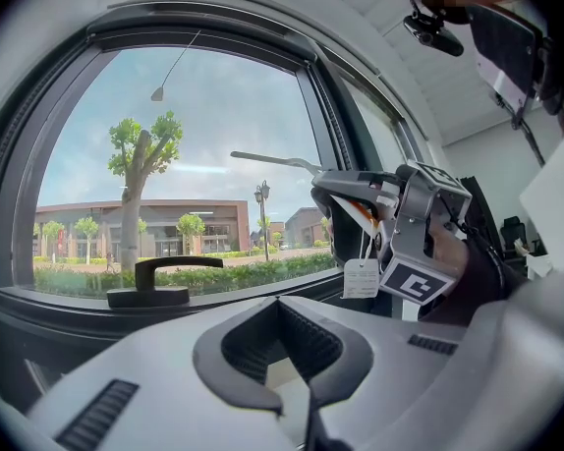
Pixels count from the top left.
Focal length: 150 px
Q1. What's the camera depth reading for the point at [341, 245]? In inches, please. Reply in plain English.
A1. 6.8 inches, roughly.

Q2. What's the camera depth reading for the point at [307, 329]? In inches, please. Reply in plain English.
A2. 2.9 inches, roughly.

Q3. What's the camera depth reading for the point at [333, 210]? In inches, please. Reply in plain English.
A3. 7.3 inches, roughly.

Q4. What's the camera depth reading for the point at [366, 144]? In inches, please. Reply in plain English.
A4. 13.1 inches, roughly.

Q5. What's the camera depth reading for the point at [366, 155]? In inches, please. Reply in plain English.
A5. 12.9 inches, roughly.

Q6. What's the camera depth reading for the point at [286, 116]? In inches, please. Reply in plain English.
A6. 15.2 inches, roughly.

